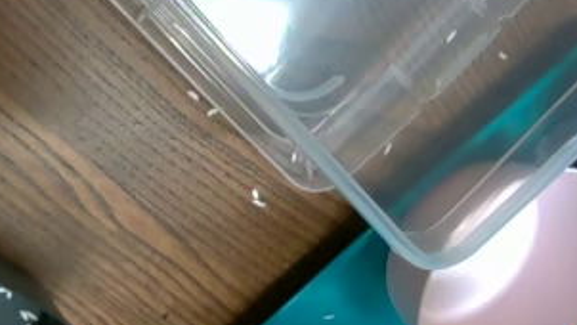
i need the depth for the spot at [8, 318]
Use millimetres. 248
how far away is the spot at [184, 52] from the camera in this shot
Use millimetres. 250
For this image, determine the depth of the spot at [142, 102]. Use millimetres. 249
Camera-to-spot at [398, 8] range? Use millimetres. 288
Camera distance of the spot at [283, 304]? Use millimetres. 306
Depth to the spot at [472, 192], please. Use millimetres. 212
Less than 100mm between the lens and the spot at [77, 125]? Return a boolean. False
